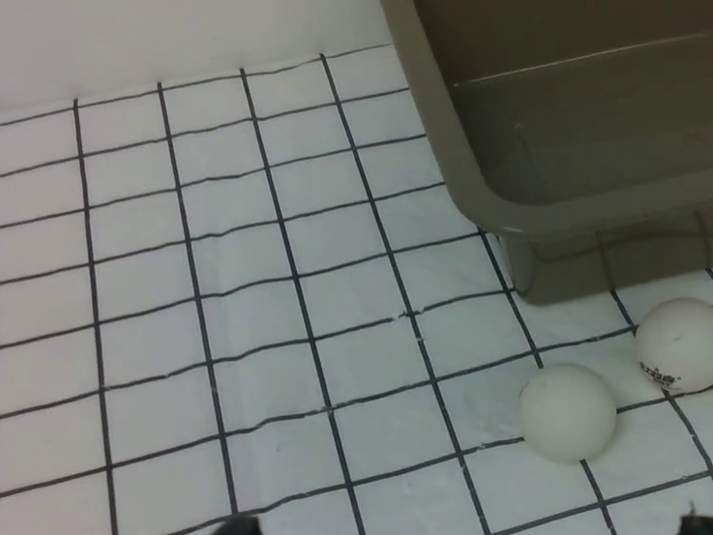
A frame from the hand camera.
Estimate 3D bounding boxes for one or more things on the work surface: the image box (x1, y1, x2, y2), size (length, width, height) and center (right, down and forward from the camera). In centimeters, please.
white ball: [518, 364, 617, 463]; [3.7, 3.1, 3.5]; [8.5, 6.4, 34.5] cm

